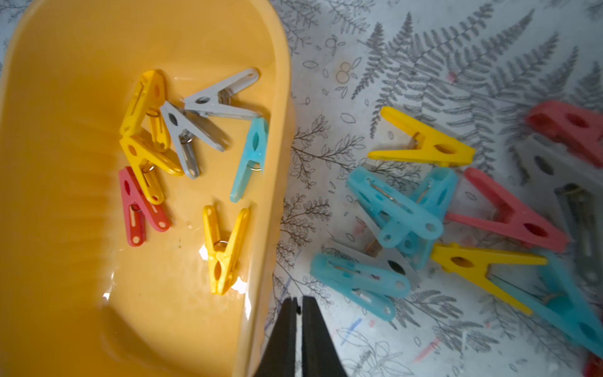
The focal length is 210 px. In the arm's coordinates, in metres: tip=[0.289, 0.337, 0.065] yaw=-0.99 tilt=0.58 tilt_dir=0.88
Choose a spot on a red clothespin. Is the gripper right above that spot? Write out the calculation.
Red clothespin: pixel (518, 223)
Where the gripper would land: (311, 279)
Gap right in the image: about 0.110 m
Gap up in the image: about 0.035 m
Image right, in the arm's axes = (cos(yaw), sin(yaw)) = (cos(-0.99), sin(-0.99)) = (0.549, -0.836)
Image up, in the arm's axes = (-sin(yaw), cos(yaw)) = (0.836, 0.549)
Move = gap right * image right + gap up * image up = 0.110 * (0.549, -0.836) + 0.035 * (0.836, 0.549) = (0.090, -0.073) m
New position = tip + move = (0.289, 0.337) + (0.090, -0.073) = (0.379, 0.264) m
Length of the move = sqrt(0.090^2 + (-0.073)^2) = 0.116 m
Lined up (within 0.02 m)? 0.116 >= 0.02, so no
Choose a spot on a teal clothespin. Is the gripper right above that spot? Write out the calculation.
Teal clothespin: pixel (254, 151)
Where the gripper would land: (311, 279)
Gap right in the image: about -0.037 m
Gap up in the image: about 0.077 m
Image right, in the arm's axes = (cos(yaw), sin(yaw)) = (cos(-0.99), sin(-0.99)) = (0.549, -0.836)
Image up, in the arm's axes = (-sin(yaw), cos(yaw)) = (0.836, 0.549)
Move = gap right * image right + gap up * image up = -0.037 * (0.549, -0.836) + 0.077 * (0.836, 0.549) = (0.044, 0.073) m
New position = tip + move = (0.289, 0.337) + (0.044, 0.073) = (0.333, 0.410) m
Length of the move = sqrt(0.044^2 + 0.073^2) = 0.085 m
Lined up (within 0.02 m)? 0.085 >= 0.02, so no
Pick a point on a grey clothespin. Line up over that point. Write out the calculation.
Grey clothespin: pixel (208, 102)
Where the gripper would land: (311, 279)
Gap right in the image: about -0.070 m
Gap up in the image: about 0.110 m
Image right, in the arm's axes = (cos(yaw), sin(yaw)) = (cos(-0.99), sin(-0.99)) = (0.549, -0.836)
Image up, in the arm's axes = (-sin(yaw), cos(yaw)) = (0.836, 0.549)
Move = gap right * image right + gap up * image up = -0.070 * (0.549, -0.836) + 0.110 * (0.836, 0.549) = (0.054, 0.119) m
New position = tip + move = (0.289, 0.337) + (0.054, 0.119) = (0.343, 0.456) m
Length of the move = sqrt(0.054^2 + 0.119^2) = 0.131 m
Lined up to begin with (within 0.02 m)? 0.131 >= 0.02, so no
